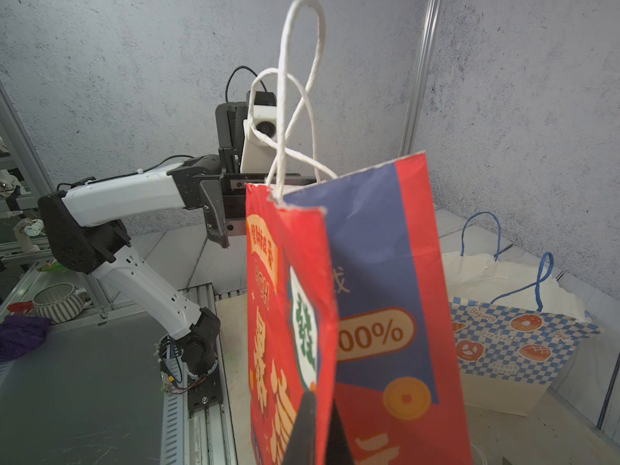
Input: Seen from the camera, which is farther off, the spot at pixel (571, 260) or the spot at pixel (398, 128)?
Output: The spot at pixel (398, 128).
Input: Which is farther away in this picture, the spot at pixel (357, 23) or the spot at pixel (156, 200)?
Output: The spot at pixel (357, 23).
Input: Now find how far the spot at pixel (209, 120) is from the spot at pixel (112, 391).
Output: Roughly 61.2 centimeters.
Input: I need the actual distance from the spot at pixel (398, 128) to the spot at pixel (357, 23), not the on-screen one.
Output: Roughly 30.5 centimeters.
